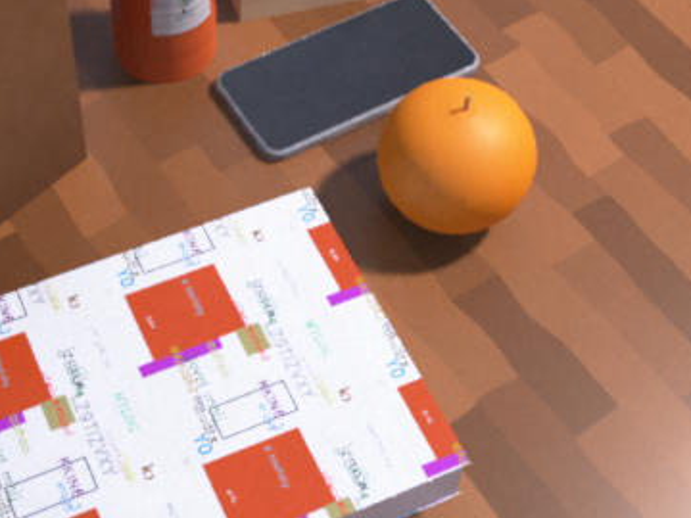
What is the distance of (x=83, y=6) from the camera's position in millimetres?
836

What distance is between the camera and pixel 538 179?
0.784 meters

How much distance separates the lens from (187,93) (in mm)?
803

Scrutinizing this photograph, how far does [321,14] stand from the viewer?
844 mm

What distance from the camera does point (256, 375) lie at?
666mm

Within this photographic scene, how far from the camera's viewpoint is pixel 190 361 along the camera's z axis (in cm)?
66.7

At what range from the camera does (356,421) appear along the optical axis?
656 millimetres

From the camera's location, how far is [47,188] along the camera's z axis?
2.488 feet
